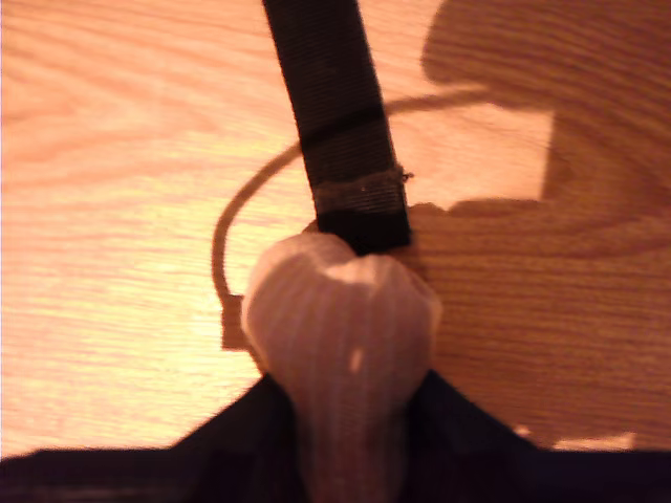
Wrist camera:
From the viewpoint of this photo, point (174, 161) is 5.9 in away.
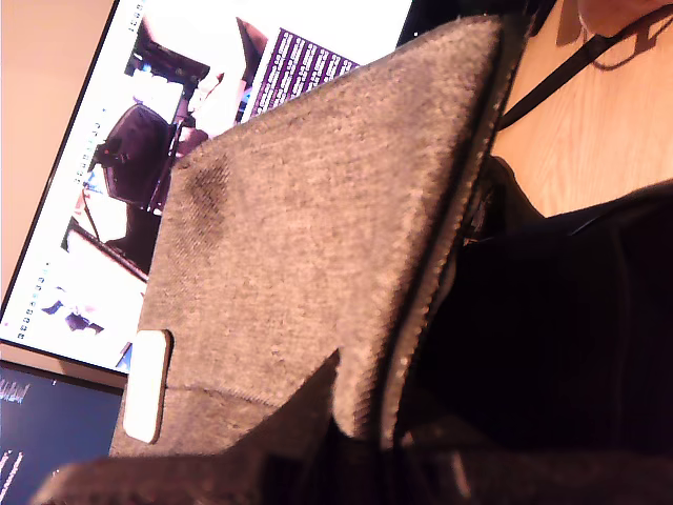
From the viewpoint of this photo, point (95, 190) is 20.6 in away.
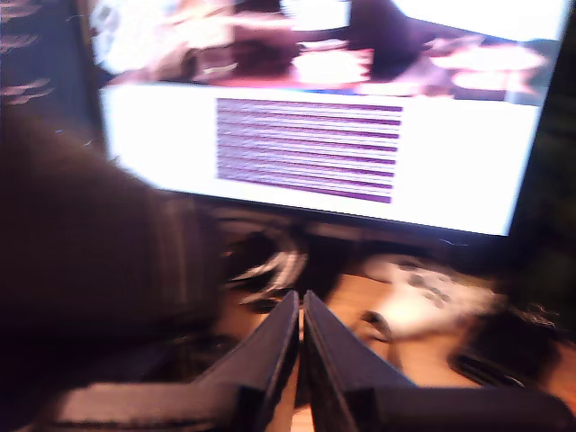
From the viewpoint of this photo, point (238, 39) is 19.6 in away.
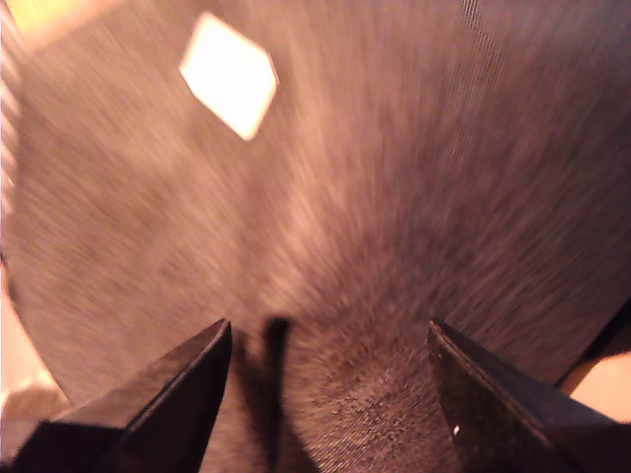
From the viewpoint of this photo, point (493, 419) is 3.6 in away.
